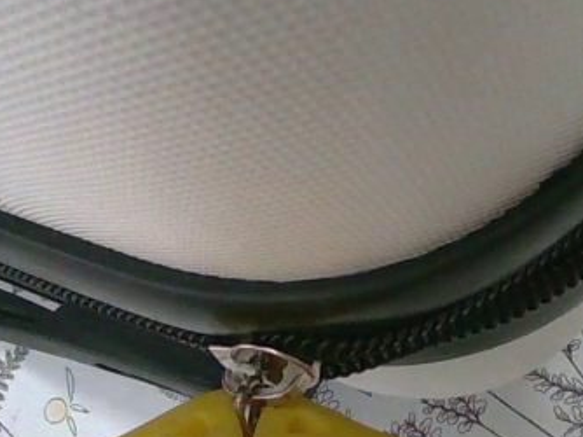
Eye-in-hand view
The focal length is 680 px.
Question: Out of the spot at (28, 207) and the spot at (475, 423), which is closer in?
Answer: the spot at (28, 207)

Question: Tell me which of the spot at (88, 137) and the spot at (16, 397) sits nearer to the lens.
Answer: the spot at (88, 137)

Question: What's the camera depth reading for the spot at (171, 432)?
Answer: 8.0cm

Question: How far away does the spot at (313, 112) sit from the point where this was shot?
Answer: 6.3cm

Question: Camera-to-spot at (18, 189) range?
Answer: 7.6cm

